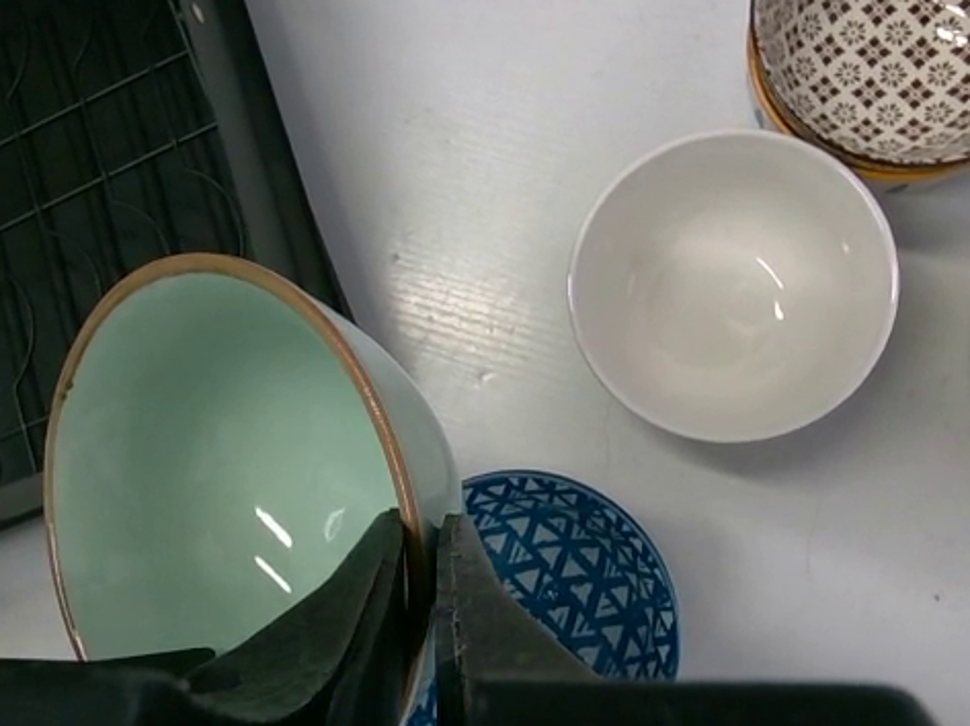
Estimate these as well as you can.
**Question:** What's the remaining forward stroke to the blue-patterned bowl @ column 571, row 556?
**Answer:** 0.075 metres from the fingertips.

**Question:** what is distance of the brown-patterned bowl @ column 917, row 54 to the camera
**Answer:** The camera is 0.323 metres from the brown-patterned bowl @ column 917, row 54.

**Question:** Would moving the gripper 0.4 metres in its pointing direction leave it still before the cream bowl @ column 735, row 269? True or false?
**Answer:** false

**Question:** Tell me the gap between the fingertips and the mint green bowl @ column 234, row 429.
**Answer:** About 0.074 metres.

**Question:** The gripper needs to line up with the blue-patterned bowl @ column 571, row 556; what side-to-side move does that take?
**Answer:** 0.049 metres to the right, approximately.

